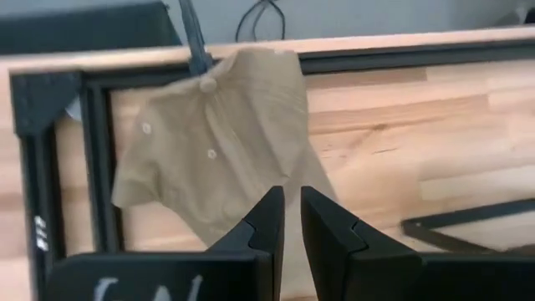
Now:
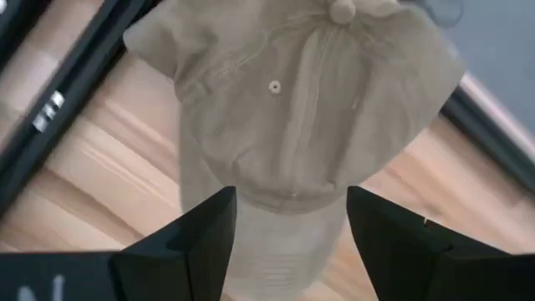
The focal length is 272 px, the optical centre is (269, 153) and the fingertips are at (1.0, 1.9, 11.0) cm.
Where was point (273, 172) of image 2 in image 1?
[247, 198]
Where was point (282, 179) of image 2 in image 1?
[255, 197]
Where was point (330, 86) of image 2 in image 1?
[238, 125]
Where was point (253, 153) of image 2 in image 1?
[229, 198]
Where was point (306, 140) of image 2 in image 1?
[249, 165]
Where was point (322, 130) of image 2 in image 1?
[255, 151]
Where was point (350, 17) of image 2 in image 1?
[214, 84]
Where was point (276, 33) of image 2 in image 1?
[187, 126]
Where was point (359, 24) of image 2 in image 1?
[224, 81]
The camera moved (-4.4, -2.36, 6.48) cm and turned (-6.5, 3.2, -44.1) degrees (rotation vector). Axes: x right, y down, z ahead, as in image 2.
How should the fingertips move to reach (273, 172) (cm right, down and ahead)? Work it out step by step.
Match in image 1: (247, 198)
Lens distortion: small
With the camera's turn undone = (247, 198) rotated by (6.5, -3.2, 44.1) degrees = (219, 136)
Disparity in x = 219 - 273 = -54 px
Pixels from centre = 219 - 269 = -50 px
Depth = (focal length * move right - pixels from centre * move ahead) / disparity = (272 * (-4.4) - (-50) * 6.48) / (-54) = (-1196.8 - (-324)) / (-54) = -872.8 / (-54) = 16.2 cm
Right of the camera = (x - centre x) * depth / focal length = (273 - 269) * 16.2 / 272 = 0.2 cm
Down from the camera = (y - centre y) * depth / focal length = (172 - 153) * 16.2 / 272 = 1.1 cm
From the fingertips = (right, down, depth) - fingertips = (0.2, 1.1, 16.2) - (1.0, 1.9, 11.0) = (-0.8, -0.8, 5.2) cm
Would closing now pinch that exact spot? no
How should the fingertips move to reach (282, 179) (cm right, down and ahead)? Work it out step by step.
Match in image 1: (255, 197)
Lens distortion: small
With the camera's turn undone = (255, 197) rotated by (6.5, -3.2, 44.1) degrees = (226, 141)
Disparity in x = 226 - 282 = -56 px
Pixels from centre = 226 - 269 = -43 px
Depth = (focal length * move right - pixels from centre * move ahead) / disparity = (272 * (-4.4) - (-43) * 6.48) / (-56) = (-1196.8 - (-278.64)) / (-56) = -918.16 / (-56) = 16.4 cm
Right of the camera = (x - centre x) * depth / focal length = (282 - 269) * 16.4 / 272 = 0.8 cm
Down from the camera = (y - centre y) * depth / focal length = (179 - 153) * 16.4 / 272 = 1.6 cm
From the fingertips = (right, down, depth) - fingertips = (0.8, 1.6, 16.4) - (1.0, 1.9, 11.0) = (-0.2, -0.3, 5.4) cm
Would closing now pinch that exact spot? no
